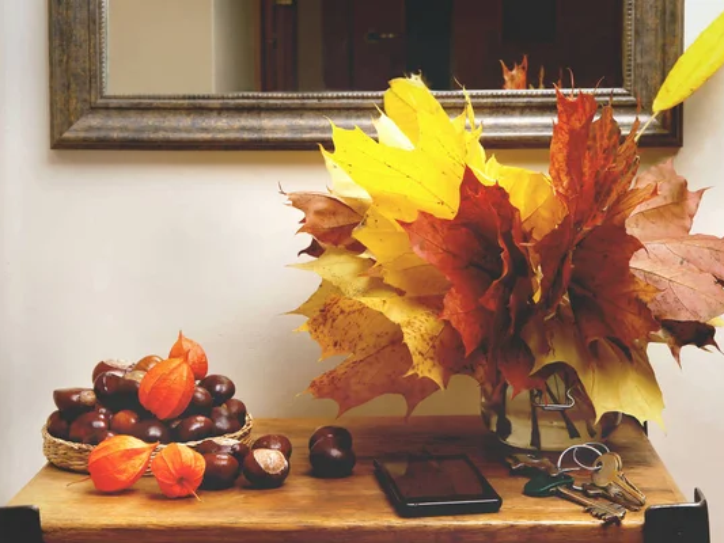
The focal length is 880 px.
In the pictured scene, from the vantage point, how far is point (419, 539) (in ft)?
2.74

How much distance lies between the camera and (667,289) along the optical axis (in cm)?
89

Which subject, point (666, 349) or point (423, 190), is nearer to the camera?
point (423, 190)

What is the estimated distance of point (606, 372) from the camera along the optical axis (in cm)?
91

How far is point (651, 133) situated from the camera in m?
1.20

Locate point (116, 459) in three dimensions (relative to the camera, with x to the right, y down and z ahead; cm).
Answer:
(-25, 19, 90)

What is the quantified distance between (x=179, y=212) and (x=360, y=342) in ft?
1.47

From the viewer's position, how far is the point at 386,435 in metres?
1.14

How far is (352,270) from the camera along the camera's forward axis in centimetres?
98

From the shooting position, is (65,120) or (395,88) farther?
(65,120)

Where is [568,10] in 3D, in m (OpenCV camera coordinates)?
(0.28, -0.36, 1.21)

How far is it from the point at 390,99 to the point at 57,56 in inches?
20.1

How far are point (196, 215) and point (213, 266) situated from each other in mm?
79

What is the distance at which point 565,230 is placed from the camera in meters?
0.84

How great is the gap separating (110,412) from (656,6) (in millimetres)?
888

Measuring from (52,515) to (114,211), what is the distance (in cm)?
53

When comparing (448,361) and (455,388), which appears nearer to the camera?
(448,361)

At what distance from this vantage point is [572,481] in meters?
0.92

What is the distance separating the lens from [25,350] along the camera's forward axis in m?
1.28

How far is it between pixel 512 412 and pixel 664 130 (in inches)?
18.3

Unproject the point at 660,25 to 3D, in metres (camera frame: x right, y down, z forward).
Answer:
(0.41, -0.34, 1.20)
